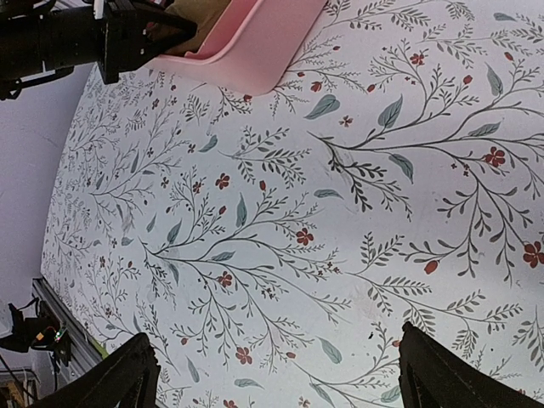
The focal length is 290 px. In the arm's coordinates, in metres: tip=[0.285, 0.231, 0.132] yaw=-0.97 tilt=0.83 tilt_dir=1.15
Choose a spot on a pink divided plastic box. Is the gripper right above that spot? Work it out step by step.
Pink divided plastic box: pixel (244, 57)
Going straight down, the gripper lands at: (360, 306)
Offset right in the image ≈ -0.058 m
Offset up in the image ≈ 0.198 m
Image right, in the arm's axes = (cos(yaw), sin(yaw)) = (cos(-0.97), sin(-0.97)) = (0.565, -0.825)
Image up, in the arm's axes = (-sin(yaw), cos(yaw)) = (0.825, 0.565)
Move = offset right · image right + offset up · image up = -0.058 · (0.565, -0.825) + 0.198 · (0.825, 0.565) = (0.131, 0.160) m
Target = tip + move = (0.285, 0.231) + (0.131, 0.160) = (0.416, 0.391) m
Distance to move = √(0.131² + 0.160²) = 0.207 m
Lined up (within 0.02 m)? 0.207 ≥ 0.02, so no
